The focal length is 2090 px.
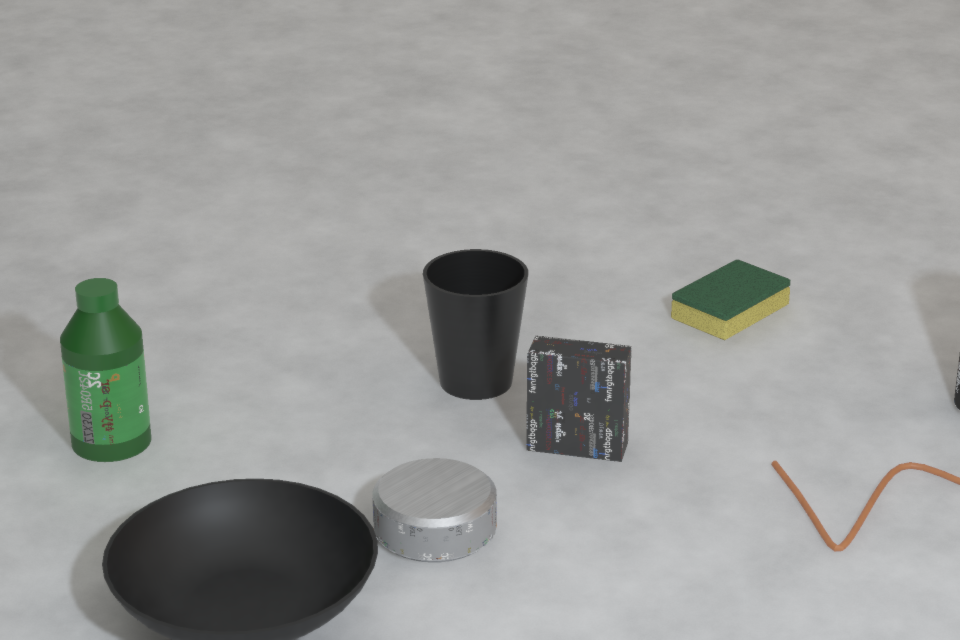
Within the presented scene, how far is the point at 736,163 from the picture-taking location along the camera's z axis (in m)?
1.999

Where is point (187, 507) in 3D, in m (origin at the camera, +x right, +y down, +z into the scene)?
(-0.197, 0.127, 1.413)

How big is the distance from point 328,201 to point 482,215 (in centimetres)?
14.5

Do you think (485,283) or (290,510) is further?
(485,283)

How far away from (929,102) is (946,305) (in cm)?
45.1

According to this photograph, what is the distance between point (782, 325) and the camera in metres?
1.710

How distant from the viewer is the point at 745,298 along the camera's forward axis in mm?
1699

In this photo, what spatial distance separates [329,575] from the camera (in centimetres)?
138.1

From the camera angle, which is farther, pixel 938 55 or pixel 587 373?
pixel 938 55

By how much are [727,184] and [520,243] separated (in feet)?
0.762

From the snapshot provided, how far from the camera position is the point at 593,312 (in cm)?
173.1

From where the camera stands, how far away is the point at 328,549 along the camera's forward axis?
4.581 ft

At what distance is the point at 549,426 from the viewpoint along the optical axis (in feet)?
4.999

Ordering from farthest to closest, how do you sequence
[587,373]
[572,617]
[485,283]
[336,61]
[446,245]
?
[336,61], [446,245], [485,283], [587,373], [572,617]

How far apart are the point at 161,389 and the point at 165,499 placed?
228mm

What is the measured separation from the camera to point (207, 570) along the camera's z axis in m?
1.397

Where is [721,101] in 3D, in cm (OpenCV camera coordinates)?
(24.7, -22.3, 213.7)

